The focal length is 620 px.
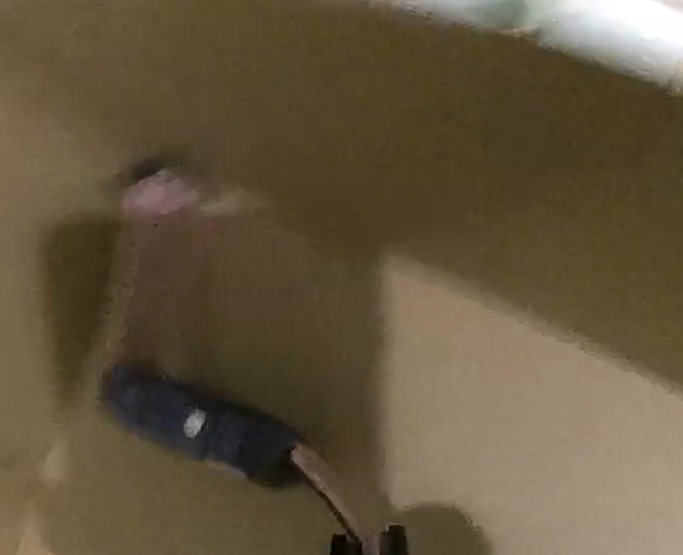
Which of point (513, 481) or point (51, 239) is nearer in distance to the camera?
point (513, 481)

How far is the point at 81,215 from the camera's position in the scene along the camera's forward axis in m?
0.173

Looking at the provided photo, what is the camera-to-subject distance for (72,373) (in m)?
0.189

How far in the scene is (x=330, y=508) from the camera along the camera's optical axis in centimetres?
15.1

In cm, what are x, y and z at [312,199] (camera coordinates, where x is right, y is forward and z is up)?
(-0.7, 15.3, 2.0)

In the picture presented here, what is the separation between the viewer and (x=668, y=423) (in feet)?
0.437

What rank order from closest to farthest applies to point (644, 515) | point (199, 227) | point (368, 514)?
1. point (644, 515)
2. point (368, 514)
3. point (199, 227)

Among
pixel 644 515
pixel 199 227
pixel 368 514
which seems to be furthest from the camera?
pixel 199 227

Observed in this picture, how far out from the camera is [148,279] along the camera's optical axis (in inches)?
7.40

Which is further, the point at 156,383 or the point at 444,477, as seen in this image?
the point at 156,383

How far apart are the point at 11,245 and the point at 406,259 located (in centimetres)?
10.7

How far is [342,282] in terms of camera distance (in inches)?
6.59

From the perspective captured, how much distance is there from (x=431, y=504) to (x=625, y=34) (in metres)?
0.147

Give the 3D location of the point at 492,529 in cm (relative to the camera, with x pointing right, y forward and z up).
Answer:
(3.8, 14.1, -6.2)

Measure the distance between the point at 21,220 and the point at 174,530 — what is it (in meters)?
0.100

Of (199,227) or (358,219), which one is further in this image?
(199,227)

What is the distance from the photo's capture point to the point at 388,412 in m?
0.156

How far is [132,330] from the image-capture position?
18.6cm

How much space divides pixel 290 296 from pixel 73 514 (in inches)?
4.11

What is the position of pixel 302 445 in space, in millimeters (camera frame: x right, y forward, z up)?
(-10, 156, -43)

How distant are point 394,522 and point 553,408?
0.050 metres

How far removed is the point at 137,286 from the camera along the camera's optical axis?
0.189m

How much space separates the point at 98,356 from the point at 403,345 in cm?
10.1
